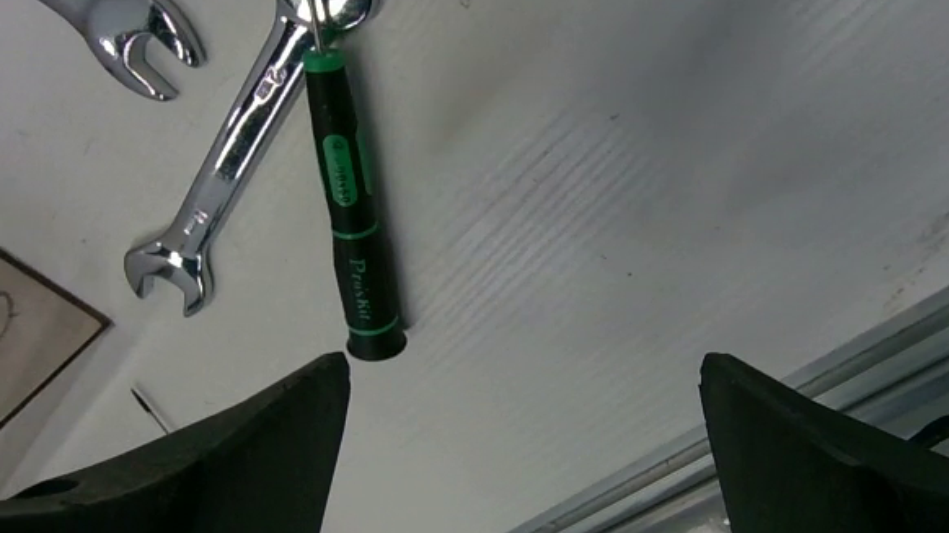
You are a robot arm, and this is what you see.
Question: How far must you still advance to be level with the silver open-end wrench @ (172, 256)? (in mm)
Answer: 66 millimeters

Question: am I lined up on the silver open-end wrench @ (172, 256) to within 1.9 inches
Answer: no

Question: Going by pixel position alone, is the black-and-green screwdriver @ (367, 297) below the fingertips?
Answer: no

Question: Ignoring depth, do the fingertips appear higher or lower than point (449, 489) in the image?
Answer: higher

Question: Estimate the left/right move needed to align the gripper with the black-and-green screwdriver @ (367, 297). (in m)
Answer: left: 0.046 meters

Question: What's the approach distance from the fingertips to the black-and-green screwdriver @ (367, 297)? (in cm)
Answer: 4.3 centimeters

